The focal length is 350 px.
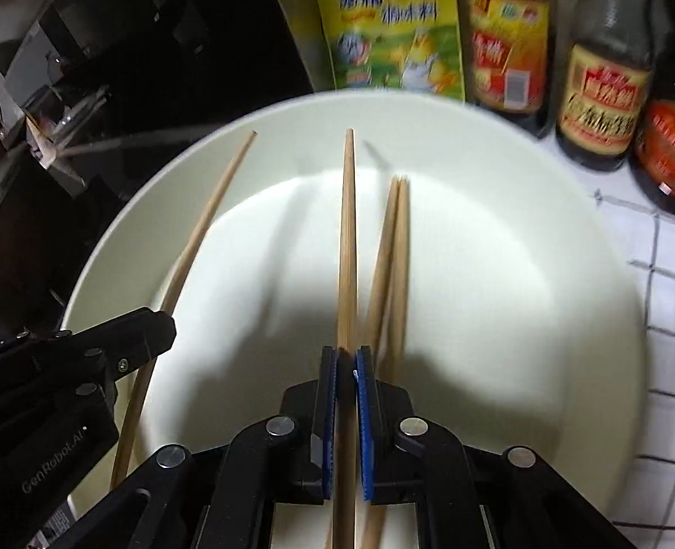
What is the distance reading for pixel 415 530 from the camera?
0.389ft

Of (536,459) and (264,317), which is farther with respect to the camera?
(264,317)

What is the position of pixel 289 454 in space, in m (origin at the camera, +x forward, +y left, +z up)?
(0.070, 0.011, -0.041)

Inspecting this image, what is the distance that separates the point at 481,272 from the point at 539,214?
44 millimetres

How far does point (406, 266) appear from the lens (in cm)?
18.5

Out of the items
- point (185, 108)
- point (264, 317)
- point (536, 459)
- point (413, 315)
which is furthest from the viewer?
point (185, 108)

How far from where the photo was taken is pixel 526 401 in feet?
0.441

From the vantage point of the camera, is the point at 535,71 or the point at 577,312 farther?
the point at 535,71

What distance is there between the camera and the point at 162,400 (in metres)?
0.184

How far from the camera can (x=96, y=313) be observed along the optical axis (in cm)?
18.7

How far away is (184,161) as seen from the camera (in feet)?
0.690

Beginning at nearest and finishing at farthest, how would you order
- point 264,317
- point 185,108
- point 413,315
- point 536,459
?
point 536,459
point 413,315
point 264,317
point 185,108

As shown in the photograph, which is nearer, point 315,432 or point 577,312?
point 315,432

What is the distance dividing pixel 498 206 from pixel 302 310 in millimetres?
125

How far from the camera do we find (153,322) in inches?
5.33

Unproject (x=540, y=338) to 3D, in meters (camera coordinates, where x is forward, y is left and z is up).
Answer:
(0.146, -0.099, -0.031)

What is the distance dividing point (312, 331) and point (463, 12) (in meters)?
0.274

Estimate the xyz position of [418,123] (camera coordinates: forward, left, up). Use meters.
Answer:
(0.184, -0.047, 0.088)

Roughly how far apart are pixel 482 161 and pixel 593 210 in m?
0.073

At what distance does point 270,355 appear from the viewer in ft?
0.597

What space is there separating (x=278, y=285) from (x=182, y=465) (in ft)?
0.483

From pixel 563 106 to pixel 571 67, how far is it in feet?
0.114

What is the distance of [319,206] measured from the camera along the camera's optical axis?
22.5 centimetres
